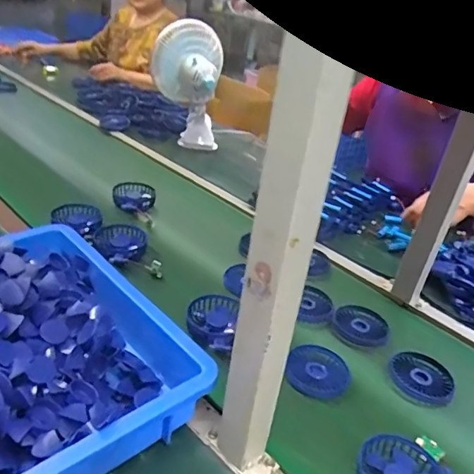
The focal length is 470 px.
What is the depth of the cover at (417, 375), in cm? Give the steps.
Edges: (389, 359), (453, 397)
Actual size ≈ 10.2 cm
Size in pixels = √((453 − 389)² + (397 − 359)²) = 74 px
Distance = focal length × actual size ÷ size in pixels = 470 × 10.2 ÷ 74 = 64.8 cm
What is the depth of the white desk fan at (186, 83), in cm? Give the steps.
Edges: (192, 18), (183, 147)
Actual size ≈ 35.4 cm
Size in pixels = √((192 − 183)² + (147 − 18)²) = 129 px
Distance = focal length × actual size ÷ size in pixels = 470 × 35.4 ÷ 129 = 129.0 cm
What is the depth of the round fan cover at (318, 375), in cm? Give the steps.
Edges: (285, 374), (350, 374)
Actual size ≈ 8.8 cm
Size in pixels = 350 − 285 = 65 px
Distance = focal length × actual size ÷ size in pixels = 470 × 8.8 ÷ 65 = 63.6 cm
